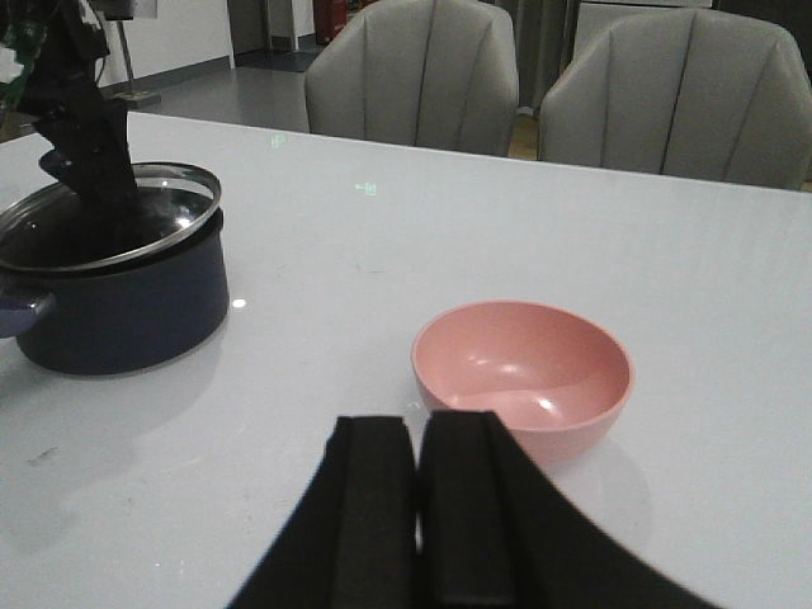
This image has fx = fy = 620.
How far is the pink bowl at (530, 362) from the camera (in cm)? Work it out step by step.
Physical size ≈ 13.5 cm
Edges: (429, 323), (614, 419)
Apparent size = √((614 − 429)² + (419 − 323)²) = 208 px
Depth = focal length × physical size ÷ apparent size = 620 × 13.5 ÷ 208 = 40.2 cm
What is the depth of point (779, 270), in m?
0.616
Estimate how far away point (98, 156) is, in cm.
42.8
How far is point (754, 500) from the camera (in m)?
0.366
